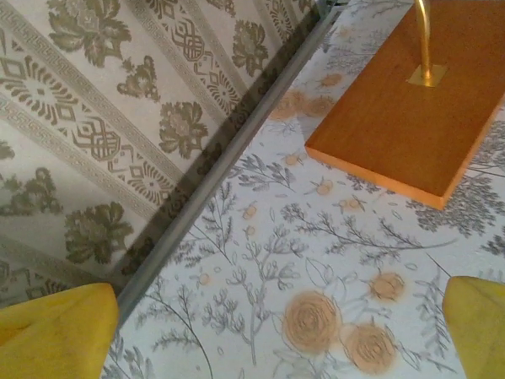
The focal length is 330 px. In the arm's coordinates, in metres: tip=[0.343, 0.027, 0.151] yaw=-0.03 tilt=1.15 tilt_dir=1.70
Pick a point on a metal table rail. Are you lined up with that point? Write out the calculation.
Metal table rail: pixel (220, 177)
Going straight down, the gripper lands at: (356, 368)
Error right in the picture ≈ -0.107 m
Error up in the picture ≈ 0.176 m
Picture right, in the arm's axes = (cos(yaw), sin(yaw)) = (cos(-0.03), sin(-0.03)) = (1.000, -0.030)
Picture up, in the arm's axes = (-sin(yaw), cos(yaw)) = (0.030, 1.000)
Move = error right · picture right + error up · picture up = -0.107 · (1.000, -0.030) + 0.176 · (0.030, 1.000) = (-0.102, 0.179) m
New position = tip + move = (0.343, 0.027) + (-0.102, 0.179) = (0.241, 0.206) m
Length of the move = √((-0.102)² + 0.179²) = 0.206 m
Lined up (within 0.02 m)? 0.206 ≥ 0.02, so no
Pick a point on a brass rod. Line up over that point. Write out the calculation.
Brass rod: pixel (425, 48)
Going straight down, the gripper lands at: (356, 368)
Error right in the picture ≈ 0.097 m
Error up in the picture ≈ 0.204 m
Picture right, in the arm's axes = (cos(yaw), sin(yaw)) = (cos(-0.03), sin(-0.03)) = (1.000, -0.030)
Picture up, in the arm's axes = (-sin(yaw), cos(yaw)) = (0.030, 1.000)
Move = error right · picture right + error up · picture up = 0.097 · (1.000, -0.030) + 0.204 · (0.030, 1.000) = (0.103, 0.201) m
New position = tip + move = (0.343, 0.027) + (0.103, 0.201) = (0.446, 0.228) m
Length of the move = √(0.103² + 0.201²) = 0.226 m
Lined up before moving (within 0.02 m)? 0.226 ≥ 0.02, so no
